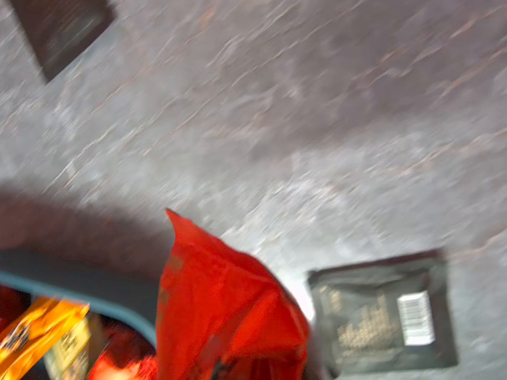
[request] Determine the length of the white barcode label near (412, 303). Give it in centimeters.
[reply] 3.6 centimeters
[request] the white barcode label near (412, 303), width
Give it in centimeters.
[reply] 2.0 centimeters
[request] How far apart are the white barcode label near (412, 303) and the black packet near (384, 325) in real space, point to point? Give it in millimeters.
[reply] 24 millimeters
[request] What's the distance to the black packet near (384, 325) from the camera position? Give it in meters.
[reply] 0.200 meters
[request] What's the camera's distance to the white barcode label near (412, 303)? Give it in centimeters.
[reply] 19.3 centimeters
